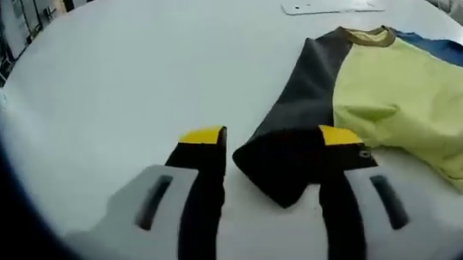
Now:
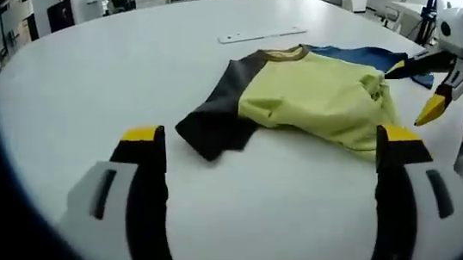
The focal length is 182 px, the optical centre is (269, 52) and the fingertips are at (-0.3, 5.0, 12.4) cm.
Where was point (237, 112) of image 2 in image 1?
[333, 123]
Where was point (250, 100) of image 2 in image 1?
[348, 107]
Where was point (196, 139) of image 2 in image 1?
[268, 176]
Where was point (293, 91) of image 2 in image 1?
[390, 91]
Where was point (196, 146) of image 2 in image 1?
[266, 188]
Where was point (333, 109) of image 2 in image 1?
[447, 124]
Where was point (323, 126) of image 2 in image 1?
[436, 149]
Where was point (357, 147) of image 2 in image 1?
[457, 175]
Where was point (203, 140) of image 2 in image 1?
[280, 178]
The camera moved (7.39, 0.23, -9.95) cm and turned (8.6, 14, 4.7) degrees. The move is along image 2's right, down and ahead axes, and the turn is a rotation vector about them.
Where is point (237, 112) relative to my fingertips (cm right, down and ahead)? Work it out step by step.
Match in image 1: (333, 123)
Lens distortion: too large to triangulate
Depth ~ 25.2 cm
Right of the camera ~ -4.5 cm
Down from the camera ~ 8.7 cm
Offset = (right, down, depth) - fingertips = (-4.5, 8.7, 25.2) - (-0.3, 5.0, 12.4) = (-4.2, 3.7, 12.8) cm
Between the fingers? no
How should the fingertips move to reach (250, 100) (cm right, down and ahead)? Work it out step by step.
Match in image 1: (348, 107)
Lens distortion: too large to triangulate
Depth ~ 26.7 cm
Right of the camera ~ -2.9 cm
Down from the camera ~ 7.2 cm
Offset = (right, down, depth) - fingertips = (-2.9, 7.2, 26.7) - (-0.3, 5.0, 12.4) = (-2.6, 2.2, 14.3) cm
Between the fingers? no
